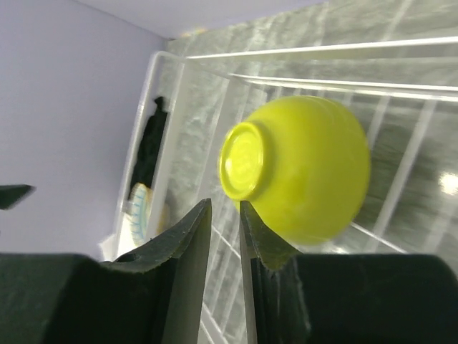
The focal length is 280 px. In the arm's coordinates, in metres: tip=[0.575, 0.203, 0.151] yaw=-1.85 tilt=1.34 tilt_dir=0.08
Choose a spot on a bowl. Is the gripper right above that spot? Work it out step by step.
Bowl: at (308, 165)
Spot straight below the gripper: (275, 210)
Gap right in the image ≈ 0.026 m
Gap up in the image ≈ 0.022 m
Image right, in the arm's axes = (cos(yaw), sin(yaw)) = (cos(-1.85), sin(-1.85)) = (-0.276, -0.961)
Image up, in the arm's axes = (-sin(yaw), cos(yaw)) = (0.961, -0.276)
Move = gap right × image right + gap up × image up = 0.026 × (-0.276, -0.961) + 0.022 × (0.961, -0.276) = (0.014, -0.031) m
New position = tip + move = (0.575, 0.203) + (0.014, -0.031) = (0.589, 0.172) m
Distance to move = √(0.014² + (-0.031)²) = 0.034 m
Lined up (within 0.02 m)? 0.034 ≥ 0.02, so no
